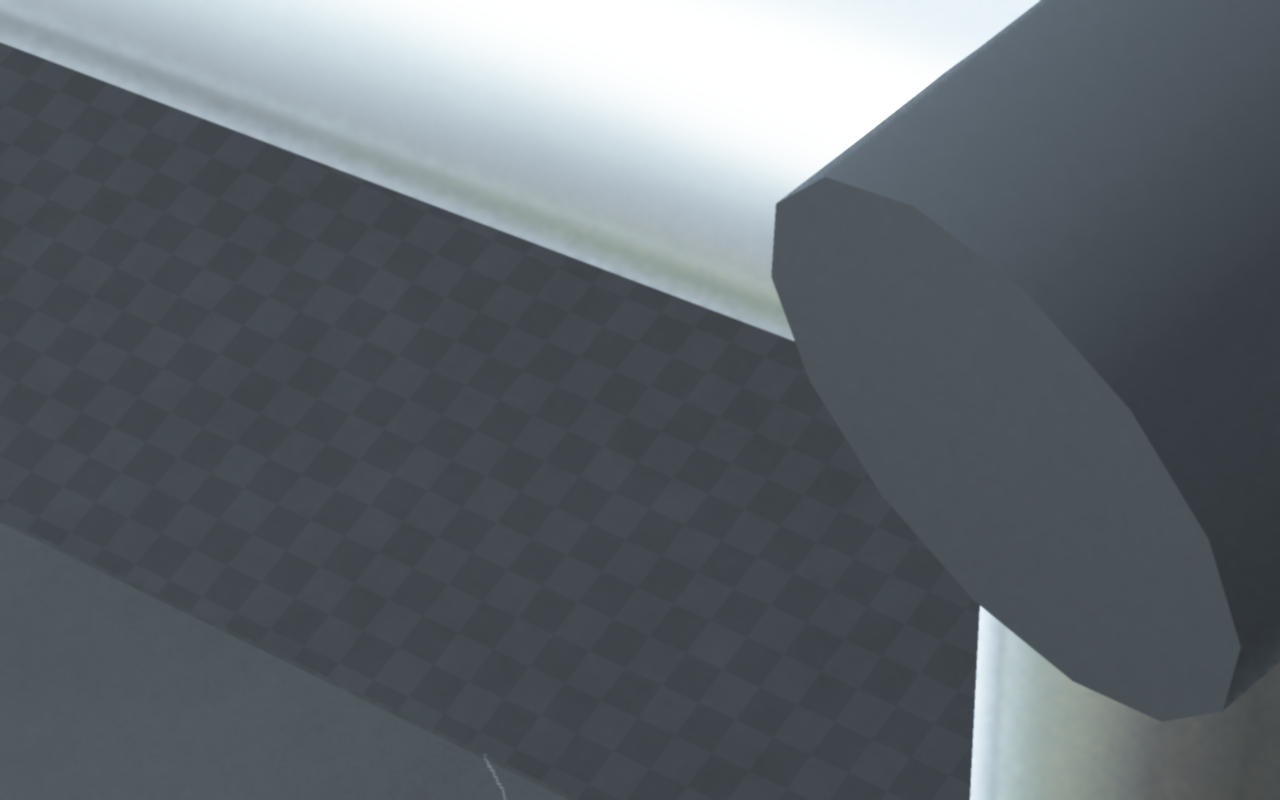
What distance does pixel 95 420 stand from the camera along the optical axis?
2.259 m

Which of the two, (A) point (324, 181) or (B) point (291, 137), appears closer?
(B) point (291, 137)

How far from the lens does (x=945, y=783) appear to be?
205.9 cm

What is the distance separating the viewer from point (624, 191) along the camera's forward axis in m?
0.578

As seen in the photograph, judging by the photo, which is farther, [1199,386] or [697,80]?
[697,80]

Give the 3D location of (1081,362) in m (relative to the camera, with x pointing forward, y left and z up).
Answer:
(0.490, -0.046, 0.004)

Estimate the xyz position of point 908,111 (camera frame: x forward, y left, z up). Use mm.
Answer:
(518, -30, 32)

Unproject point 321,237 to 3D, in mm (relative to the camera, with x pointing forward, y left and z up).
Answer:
(2309, 157, 80)

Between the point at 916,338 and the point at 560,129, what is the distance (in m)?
0.078

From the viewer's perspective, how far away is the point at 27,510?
7.319 ft

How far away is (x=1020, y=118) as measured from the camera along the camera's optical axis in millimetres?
505

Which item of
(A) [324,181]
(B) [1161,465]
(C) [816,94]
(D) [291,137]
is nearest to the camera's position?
(B) [1161,465]

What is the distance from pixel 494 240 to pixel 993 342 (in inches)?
70.48

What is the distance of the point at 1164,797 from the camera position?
59.7cm

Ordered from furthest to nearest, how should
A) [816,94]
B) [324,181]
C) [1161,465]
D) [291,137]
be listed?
[324,181] → [291,137] → [816,94] → [1161,465]

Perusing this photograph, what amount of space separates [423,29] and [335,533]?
1601 millimetres

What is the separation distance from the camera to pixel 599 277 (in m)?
2.266

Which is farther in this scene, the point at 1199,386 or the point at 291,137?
the point at 291,137

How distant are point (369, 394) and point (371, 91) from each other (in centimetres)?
163.3

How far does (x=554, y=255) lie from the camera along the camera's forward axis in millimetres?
2279

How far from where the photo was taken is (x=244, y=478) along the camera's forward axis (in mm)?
2223

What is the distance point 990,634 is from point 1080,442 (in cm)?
10.9
